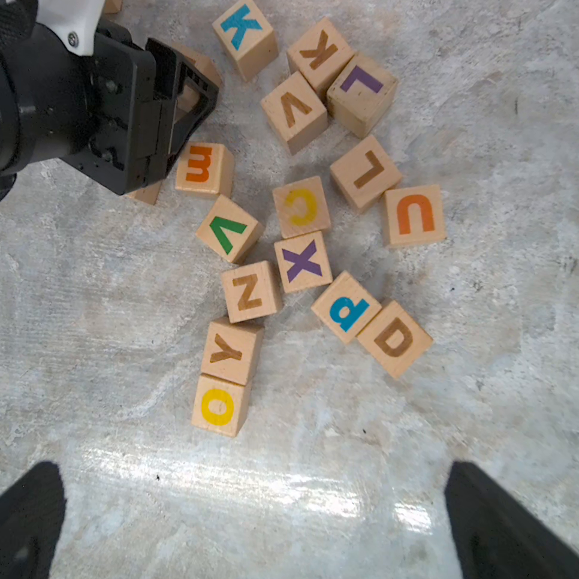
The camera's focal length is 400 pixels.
Estimate how far the blue-P block at column 348, row 308 sits to the left or right of the gripper tips. (in mm)
=> 46 millimeters to the right
Looking at the image, how far left or right of the fingertips is the orange-E block at column 204, row 171 in mm?
=> 39 millimeters to the left
I need the approach-axis distance from the fingertips to the orange-E block at column 204, row 171. (in mm)
=> 183 millimeters
How far forward along the approach axis does the blue-P block at column 348, row 308 sit relative to the gripper's fingertips in mm?
=> 131 millimeters
